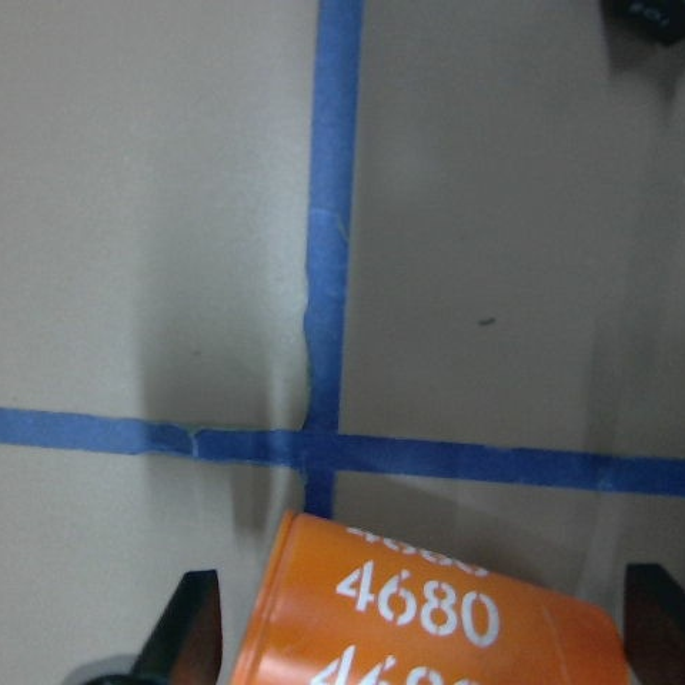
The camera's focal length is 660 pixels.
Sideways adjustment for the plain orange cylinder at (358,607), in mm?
Left by 13 millimeters

